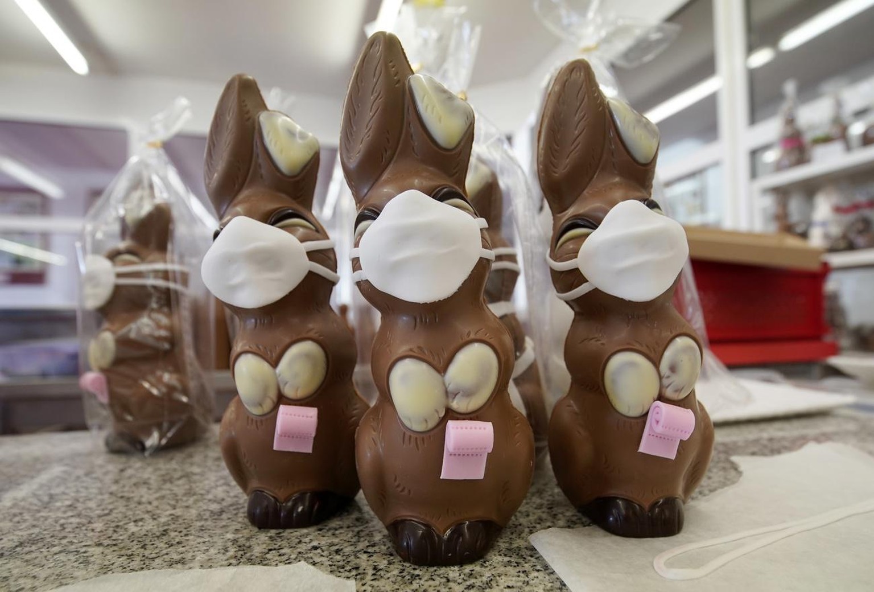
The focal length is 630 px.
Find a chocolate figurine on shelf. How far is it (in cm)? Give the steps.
Location: (427, 321)
Opposite edges: (392, 37), (458, 562)
Span in pixels = sqrt((458 - 392)**2 + (562 - 37)**2) = 529 px
True span ~ 23.2 cm
Distance = focal length * true span / span in pixels = 630 * 23.2 / 529 = 27.6 cm
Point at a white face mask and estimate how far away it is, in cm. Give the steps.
Location: (420, 249)
Opposite edges: (351, 257), (481, 238)
Span in pixels = sqrt((481 - 351)**2 + (257 - 238)**2) = 131 px
True span ~ 5.6 cm
Distance = focal length * true span / span in pixels = 630 * 5.6 / 131 = 26.9 cm
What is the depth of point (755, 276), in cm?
75.2
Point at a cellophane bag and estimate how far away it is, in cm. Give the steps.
Location: (148, 303)
Opposite edges: (145, 455), (158, 114)
Span in pixels = sqrt((158 - 145)**2 + (455 - 114)**2) = 341 px
True span ~ 27.3 cm
Distance = focal length * true span / span in pixels = 630 * 27.3 / 341 = 50.4 cm
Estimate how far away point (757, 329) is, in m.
0.763
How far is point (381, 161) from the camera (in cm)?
29.3
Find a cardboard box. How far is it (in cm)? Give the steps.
Location: (753, 249)
Opposite edges: (689, 241), (821, 258)
Span in pixels = sqrt((821 - 689)**2 + (258 - 241)**2) = 133 px
True span ~ 14.8 cm
Distance = focal length * true span / span in pixels = 630 * 14.8 / 133 = 70.1 cm
